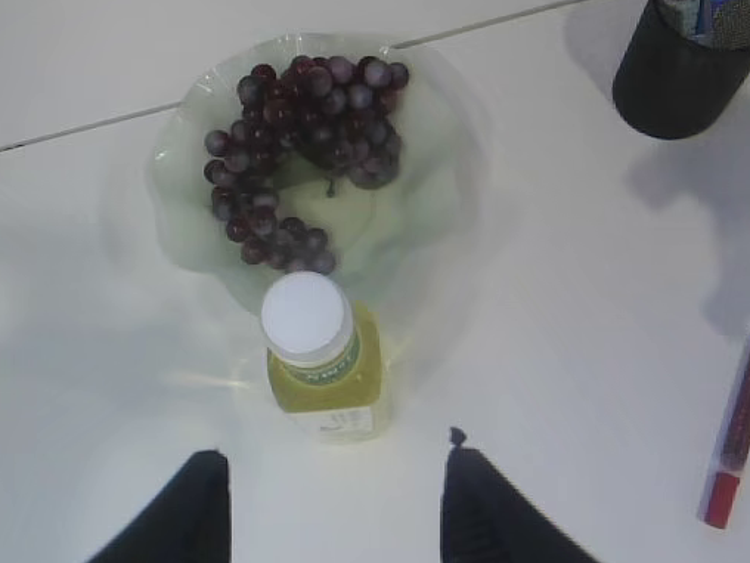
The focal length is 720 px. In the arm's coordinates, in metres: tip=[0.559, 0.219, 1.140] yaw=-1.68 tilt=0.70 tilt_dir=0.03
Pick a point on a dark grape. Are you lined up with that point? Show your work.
Dark grape: at (236, 231)
Where the gripper would land if lowered straight down: (393, 544)
Gap right in the picture ≈ -0.108 m
Gap up in the picture ≈ 0.217 m
Picture right, in the arm's axes = (cos(yaw), sin(yaw)) = (cos(-1.68), sin(-1.68)) = (-0.109, -0.994)
Picture up, in the arm's axes = (-sin(yaw), cos(yaw)) = (0.994, -0.109)
Move = gap right × picture right + gap up × picture up = -0.108 × (-0.109, -0.994) + 0.217 × (0.994, -0.109) = (0.227, 0.084) m
New position = tip + move = (0.559, 0.219) + (0.227, 0.084) = (0.786, 0.303) m
Distance to move = √(0.227² + 0.084²) = 0.242 m
Lined up (within 0.02 m)? 0.242 ≥ 0.02, so no
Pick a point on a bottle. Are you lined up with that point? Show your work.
Bottle: at (325, 358)
Where the gripper would land if lowered straight down: (393, 544)
Gap right in the picture ≈ -0.023 m
Gap up in the picture ≈ 0.075 m
Picture right, in the arm's axes = (cos(yaw), sin(yaw)) = (cos(-1.68), sin(-1.68)) = (-0.109, -0.994)
Picture up, in the arm's axes = (-sin(yaw), cos(yaw)) = (0.994, -0.109)
Move = gap right × picture right + gap up × picture up = -0.023 × (-0.109, -0.994) + 0.075 × (0.994, -0.109) = (0.077, 0.015) m
New position = tip + move = (0.559, 0.219) + (0.077, 0.015) = (0.636, 0.234) m
Distance to move = √(0.077² + 0.015²) = 0.078 m
Lined up (within 0.02 m)? 0.078 ≥ 0.02, so no
